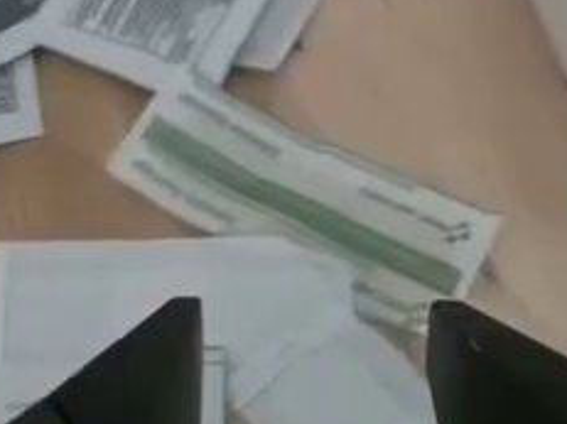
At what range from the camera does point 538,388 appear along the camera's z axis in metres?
0.081

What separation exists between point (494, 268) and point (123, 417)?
12.4 cm

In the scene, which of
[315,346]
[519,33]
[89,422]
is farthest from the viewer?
[519,33]

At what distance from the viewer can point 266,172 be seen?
19.3 centimetres

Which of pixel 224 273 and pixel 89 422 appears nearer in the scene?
pixel 89 422

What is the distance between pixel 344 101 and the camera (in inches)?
7.76

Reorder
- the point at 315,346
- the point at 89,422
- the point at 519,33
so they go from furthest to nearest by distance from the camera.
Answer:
the point at 519,33 → the point at 315,346 → the point at 89,422

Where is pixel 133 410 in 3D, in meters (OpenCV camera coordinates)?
(-0.014, 0.018, 0.073)

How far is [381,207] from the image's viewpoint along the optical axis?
0.187 m

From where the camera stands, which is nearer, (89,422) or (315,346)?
(89,422)

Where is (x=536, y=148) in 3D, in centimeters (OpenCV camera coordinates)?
(5.9, -1.5, 18.9)

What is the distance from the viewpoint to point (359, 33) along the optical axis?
0.666 ft

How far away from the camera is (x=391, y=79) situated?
0.198m

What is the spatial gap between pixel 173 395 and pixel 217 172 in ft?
0.377

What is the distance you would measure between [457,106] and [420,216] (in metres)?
0.029

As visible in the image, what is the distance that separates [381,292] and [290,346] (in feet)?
0.077

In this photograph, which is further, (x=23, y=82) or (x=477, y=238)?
(x=23, y=82)

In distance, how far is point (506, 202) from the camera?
0.185 meters

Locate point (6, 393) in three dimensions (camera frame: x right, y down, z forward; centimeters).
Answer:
(-6.2, 4.1, 18.1)

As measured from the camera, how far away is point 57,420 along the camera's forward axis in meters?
0.071

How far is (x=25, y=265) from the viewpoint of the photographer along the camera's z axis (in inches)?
7.50

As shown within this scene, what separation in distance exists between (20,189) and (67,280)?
0.090 ft

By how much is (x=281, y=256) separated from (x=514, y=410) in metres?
0.106
